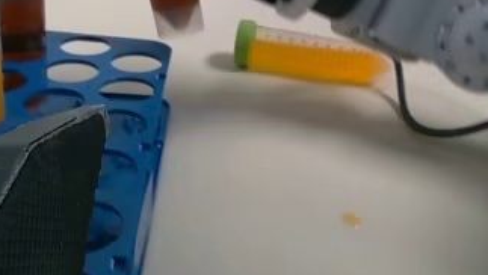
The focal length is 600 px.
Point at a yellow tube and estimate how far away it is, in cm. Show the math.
Pixel: (313, 58)
Opposite edges: (236, 42), (384, 73)
Span in pixels = sqrt((384 - 236)^2 + (73 - 42)^2) = 151 px
Physical span: about 10.8 cm
Depth = focal length * physical span / span in pixels = 600 * 10.8 / 151 = 42.9 cm
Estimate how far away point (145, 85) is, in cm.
29.8
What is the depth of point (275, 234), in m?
0.26
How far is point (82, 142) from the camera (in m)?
0.09
